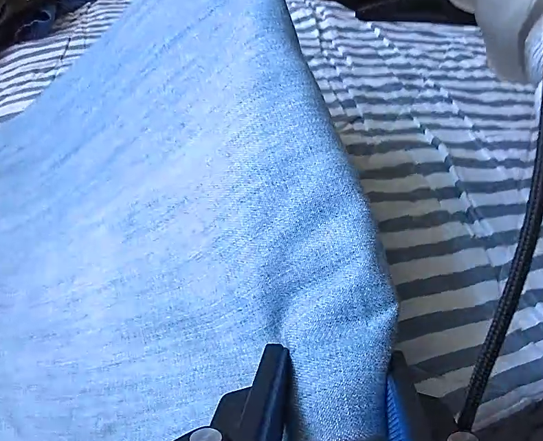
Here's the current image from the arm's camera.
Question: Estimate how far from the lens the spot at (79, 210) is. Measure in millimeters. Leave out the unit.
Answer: 199

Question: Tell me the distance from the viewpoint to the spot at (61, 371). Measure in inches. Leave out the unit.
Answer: 6.0

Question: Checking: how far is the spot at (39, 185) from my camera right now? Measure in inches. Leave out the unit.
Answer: 8.8

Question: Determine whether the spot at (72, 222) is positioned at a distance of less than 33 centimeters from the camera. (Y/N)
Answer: Y

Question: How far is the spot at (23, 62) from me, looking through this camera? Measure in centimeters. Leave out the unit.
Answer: 36.8

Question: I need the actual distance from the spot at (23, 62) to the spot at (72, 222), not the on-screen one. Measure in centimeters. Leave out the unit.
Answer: 28.4

